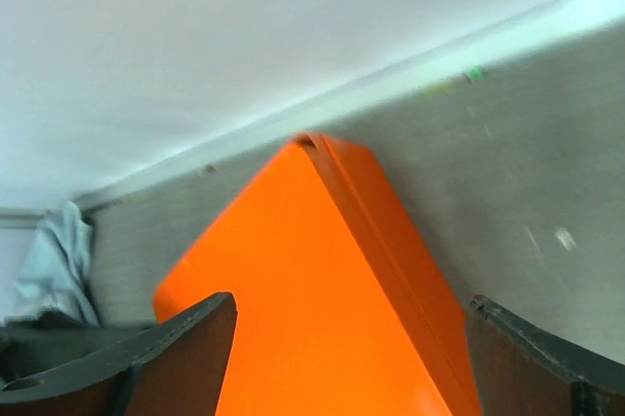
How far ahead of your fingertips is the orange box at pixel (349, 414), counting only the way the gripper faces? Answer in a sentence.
Moving straight along its axis, the tool tip reaches the level of the orange box at pixel (349, 414) after 0.7 cm.
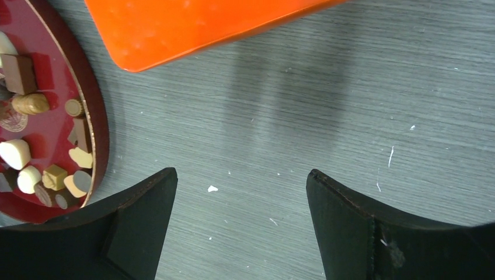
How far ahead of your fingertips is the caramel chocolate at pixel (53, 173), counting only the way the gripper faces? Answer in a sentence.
Moving straight along its axis, the tool tip reaches the level of the caramel chocolate at pixel (53, 173) after 7.5 cm.
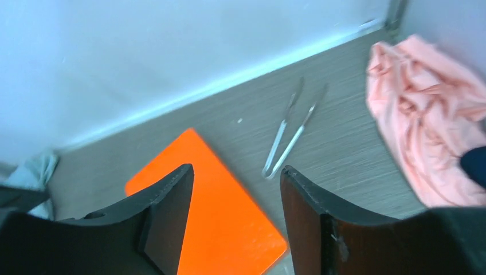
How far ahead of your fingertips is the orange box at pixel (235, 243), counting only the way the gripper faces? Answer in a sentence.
Moving straight along its axis, the tool tip reaches the level of the orange box at pixel (235, 243) after 5.3 cm.
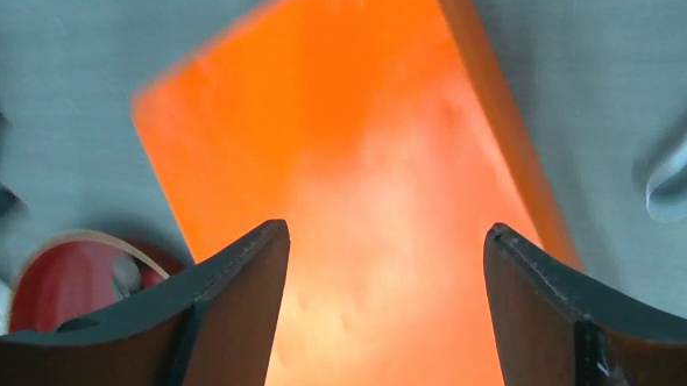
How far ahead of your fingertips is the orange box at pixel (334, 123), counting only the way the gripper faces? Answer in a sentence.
Moving straight along its axis, the tool tip reaches the level of the orange box at pixel (334, 123) after 9.6 cm.
